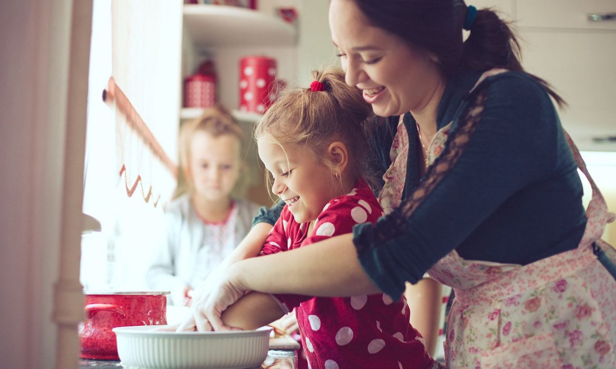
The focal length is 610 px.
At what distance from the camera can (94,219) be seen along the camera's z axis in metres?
0.73

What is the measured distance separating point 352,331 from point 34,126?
1.73 feet

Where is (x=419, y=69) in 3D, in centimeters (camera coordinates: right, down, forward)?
(15, -16, 84)

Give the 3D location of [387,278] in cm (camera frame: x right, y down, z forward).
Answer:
(9, 10, 68)

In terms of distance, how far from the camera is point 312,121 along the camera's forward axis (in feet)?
3.41

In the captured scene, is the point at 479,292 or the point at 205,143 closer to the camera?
the point at 479,292

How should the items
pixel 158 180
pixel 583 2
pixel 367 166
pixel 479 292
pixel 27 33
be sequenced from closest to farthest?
pixel 27 33 < pixel 479 292 < pixel 367 166 < pixel 158 180 < pixel 583 2

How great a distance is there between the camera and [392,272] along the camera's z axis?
0.68 metres

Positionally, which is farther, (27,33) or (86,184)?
(86,184)

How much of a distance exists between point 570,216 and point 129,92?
772 millimetres

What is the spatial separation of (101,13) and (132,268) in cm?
153

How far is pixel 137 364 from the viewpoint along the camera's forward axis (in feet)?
2.31

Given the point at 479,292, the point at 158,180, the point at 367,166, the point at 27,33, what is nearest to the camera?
the point at 27,33

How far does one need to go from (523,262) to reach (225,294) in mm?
387

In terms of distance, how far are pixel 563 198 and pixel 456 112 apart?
0.58 feet

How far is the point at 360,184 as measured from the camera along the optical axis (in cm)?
103

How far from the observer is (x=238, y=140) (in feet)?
8.67

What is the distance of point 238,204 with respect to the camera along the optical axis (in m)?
2.73

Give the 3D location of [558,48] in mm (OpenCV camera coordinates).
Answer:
(1062, -576, 2584)

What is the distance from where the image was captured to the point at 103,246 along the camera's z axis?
192 cm

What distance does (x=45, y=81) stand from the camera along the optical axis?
1.96 feet

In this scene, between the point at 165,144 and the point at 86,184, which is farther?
the point at 165,144

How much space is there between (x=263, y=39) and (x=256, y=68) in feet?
0.94
